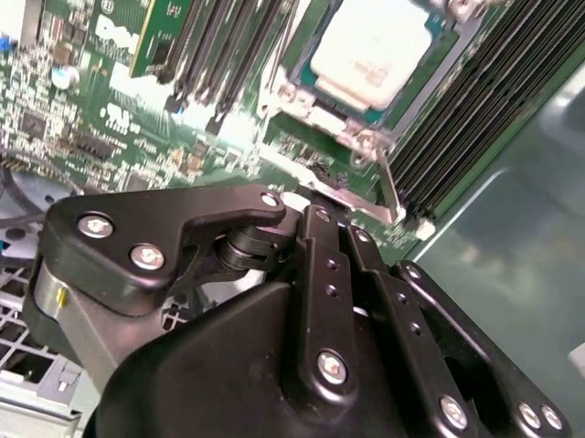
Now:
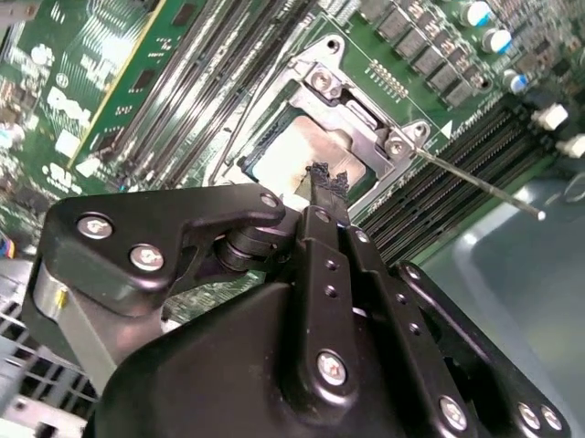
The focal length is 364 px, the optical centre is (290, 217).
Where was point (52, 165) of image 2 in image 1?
[109, 106]
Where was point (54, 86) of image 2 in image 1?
[100, 13]
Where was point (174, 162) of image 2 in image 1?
[228, 76]
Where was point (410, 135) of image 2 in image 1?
out of view
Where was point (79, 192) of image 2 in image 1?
[136, 132]
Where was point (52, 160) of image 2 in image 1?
[108, 99]
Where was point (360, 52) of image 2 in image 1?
out of view
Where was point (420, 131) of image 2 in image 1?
out of view
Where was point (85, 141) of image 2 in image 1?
[142, 43]
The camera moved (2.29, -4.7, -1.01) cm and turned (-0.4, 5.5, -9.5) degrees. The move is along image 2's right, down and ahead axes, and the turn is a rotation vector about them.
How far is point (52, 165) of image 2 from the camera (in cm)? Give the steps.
In image 1: (109, 106)
Lens distortion: small
Without the rotation = (109, 106) rotated by (0.4, -5.5, 9.5) degrees = (85, 64)
Disparity in y = 64 − 165 = -101 px
Pixels from centre = 64 − 217 = -153 px
Depth = (focal length × move down − pixels from centre × move ahead) / disparity = (364 × (-4.7) − (-153) × (-1.01)) / (-101) = (-1710.8 − 154.53) / (-101) = -1865.33 / (-101) = 18.5 cm
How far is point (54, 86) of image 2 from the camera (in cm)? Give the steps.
In image 1: (100, 13)
Lens distortion: small
Without the rotation = (100, 13) rotated by (0.4, -5.5, 9.5) degrees = (92, -34)
Disparity in y = -34 − 86 = -120 px
Pixels from centre = -34 − 217 = -251 px
Depth = (focal length × move down − pixels from centre × move ahead) / disparity = (364 × (-4.7) − (-251) × (-1.01)) / (-120) = (-1710.8 − 253.51) / (-120) = -1964.31 / (-120) = 16.4 cm
